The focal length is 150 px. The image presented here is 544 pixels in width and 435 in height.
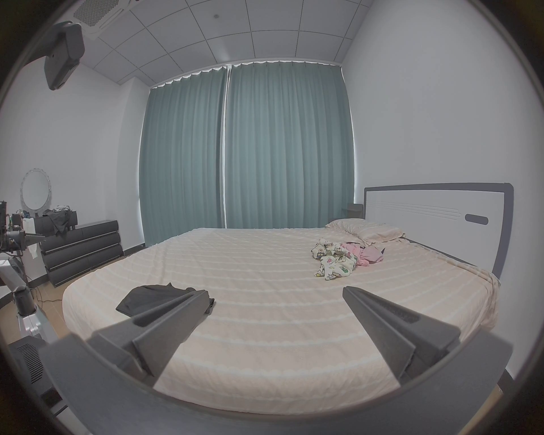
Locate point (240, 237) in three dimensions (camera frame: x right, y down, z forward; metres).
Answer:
(-0.282, 0.176, 1.281)

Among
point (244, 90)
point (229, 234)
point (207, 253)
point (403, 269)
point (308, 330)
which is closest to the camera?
point (308, 330)

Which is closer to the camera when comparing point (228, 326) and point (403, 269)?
point (228, 326)

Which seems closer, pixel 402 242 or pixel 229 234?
pixel 402 242

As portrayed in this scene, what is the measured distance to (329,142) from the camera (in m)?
1.800

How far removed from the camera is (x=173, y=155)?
1.859 m

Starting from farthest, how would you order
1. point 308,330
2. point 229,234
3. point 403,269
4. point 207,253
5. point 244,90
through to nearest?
1. point 244,90
2. point 229,234
3. point 207,253
4. point 403,269
5. point 308,330

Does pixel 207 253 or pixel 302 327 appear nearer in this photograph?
pixel 302 327

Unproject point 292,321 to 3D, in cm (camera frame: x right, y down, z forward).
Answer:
(5.9, 29.8, 36.5)

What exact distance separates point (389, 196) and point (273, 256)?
1.215 meters

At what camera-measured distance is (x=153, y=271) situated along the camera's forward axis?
0.586 m

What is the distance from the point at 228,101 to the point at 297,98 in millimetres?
986

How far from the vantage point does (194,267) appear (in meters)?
0.687

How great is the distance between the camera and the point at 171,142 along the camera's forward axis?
5.995 ft

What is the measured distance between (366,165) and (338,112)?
0.907m

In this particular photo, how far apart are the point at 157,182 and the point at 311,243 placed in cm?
236.6

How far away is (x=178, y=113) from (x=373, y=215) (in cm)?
303.6

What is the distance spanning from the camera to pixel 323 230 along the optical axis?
1436 mm

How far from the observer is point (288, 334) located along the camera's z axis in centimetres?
31.9

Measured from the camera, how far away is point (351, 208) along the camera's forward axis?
1.838 m

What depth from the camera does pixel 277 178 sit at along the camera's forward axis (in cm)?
189.0

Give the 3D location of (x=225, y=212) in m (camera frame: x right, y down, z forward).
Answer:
(-0.642, -0.062, 1.962)

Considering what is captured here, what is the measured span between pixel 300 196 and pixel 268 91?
161.0 cm
